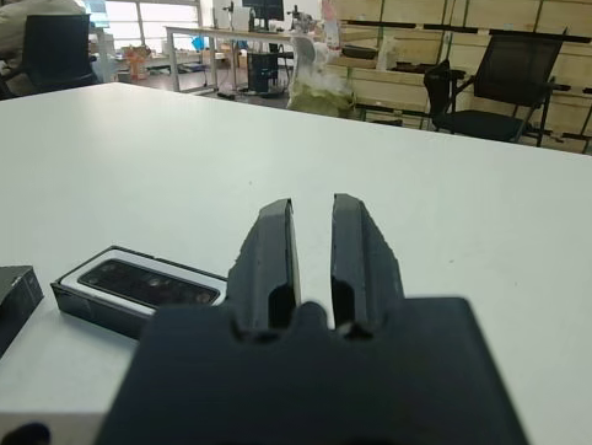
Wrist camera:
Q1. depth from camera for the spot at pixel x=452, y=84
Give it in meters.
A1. 2.16

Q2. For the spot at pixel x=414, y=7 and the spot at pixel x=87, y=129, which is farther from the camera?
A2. spot at pixel x=414, y=7

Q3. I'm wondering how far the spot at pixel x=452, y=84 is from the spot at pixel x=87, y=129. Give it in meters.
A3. 2.14

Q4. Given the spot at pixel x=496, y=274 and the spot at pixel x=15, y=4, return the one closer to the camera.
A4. spot at pixel x=496, y=274

